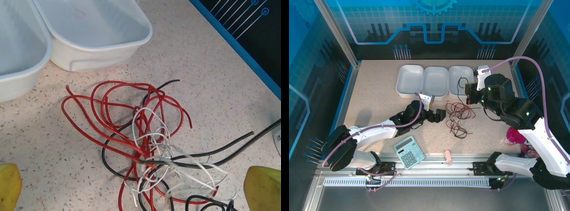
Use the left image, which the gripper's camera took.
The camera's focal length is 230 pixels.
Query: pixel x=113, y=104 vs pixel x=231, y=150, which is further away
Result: I'd go with pixel x=231, y=150.
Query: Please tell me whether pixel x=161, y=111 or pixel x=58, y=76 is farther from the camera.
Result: The farther one is pixel x=161, y=111.
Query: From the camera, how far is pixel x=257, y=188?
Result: That's 89 mm.
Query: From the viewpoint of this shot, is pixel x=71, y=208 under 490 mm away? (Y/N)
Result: Y
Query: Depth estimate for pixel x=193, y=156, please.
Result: 334 mm or so.
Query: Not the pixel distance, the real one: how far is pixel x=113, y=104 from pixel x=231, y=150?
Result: The distance is about 209 mm.
